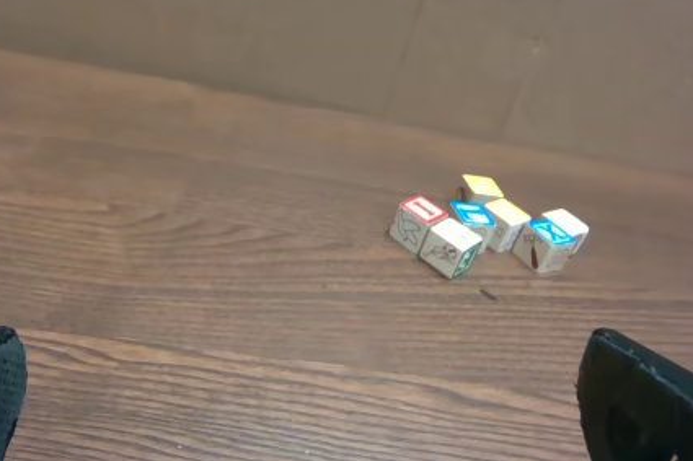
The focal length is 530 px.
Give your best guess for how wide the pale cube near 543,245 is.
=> 42 mm.
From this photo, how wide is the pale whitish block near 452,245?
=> 38 mm.
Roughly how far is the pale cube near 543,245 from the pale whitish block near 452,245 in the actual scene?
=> 89 mm.
